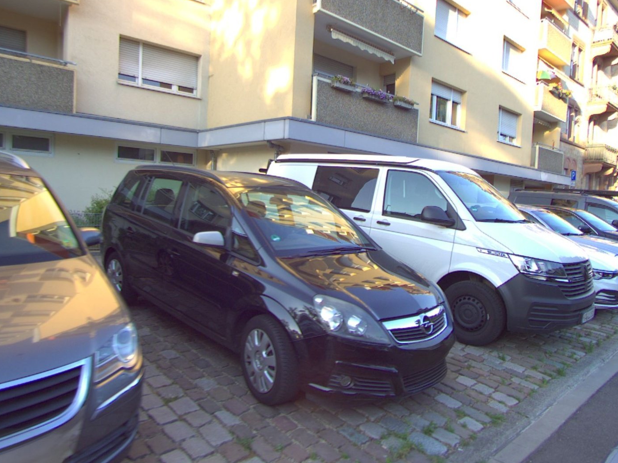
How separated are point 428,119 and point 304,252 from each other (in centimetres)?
1239

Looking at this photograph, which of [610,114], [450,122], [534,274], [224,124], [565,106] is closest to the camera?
[534,274]

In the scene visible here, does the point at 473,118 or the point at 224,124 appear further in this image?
the point at 473,118

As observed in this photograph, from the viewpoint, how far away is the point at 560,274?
455cm

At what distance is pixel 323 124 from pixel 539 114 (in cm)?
1627

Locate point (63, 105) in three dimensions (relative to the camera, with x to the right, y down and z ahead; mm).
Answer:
(-5995, -2968, 10360)

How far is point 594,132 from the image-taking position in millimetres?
27692

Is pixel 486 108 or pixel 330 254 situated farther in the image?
pixel 486 108

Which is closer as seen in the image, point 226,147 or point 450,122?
point 226,147

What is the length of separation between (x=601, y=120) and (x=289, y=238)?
31.4 meters

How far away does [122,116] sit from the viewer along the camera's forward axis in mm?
11607

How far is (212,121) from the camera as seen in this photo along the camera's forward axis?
42.8ft

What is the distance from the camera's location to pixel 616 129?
29585mm

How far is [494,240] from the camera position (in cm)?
471

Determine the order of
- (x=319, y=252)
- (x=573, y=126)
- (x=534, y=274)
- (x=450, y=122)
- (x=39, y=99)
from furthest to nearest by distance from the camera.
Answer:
1. (x=573, y=126)
2. (x=450, y=122)
3. (x=39, y=99)
4. (x=534, y=274)
5. (x=319, y=252)

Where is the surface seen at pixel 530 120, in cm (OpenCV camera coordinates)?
(1000, -483, 2028)

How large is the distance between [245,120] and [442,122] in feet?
23.3

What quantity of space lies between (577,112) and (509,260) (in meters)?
25.0

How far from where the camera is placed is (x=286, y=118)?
31.6 feet

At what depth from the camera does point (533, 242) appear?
4.60 m

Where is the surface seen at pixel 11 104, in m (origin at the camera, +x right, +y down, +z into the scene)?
(-6.63, -2.72, 9.40)

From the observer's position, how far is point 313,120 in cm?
1000

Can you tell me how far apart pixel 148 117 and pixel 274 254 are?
407 inches
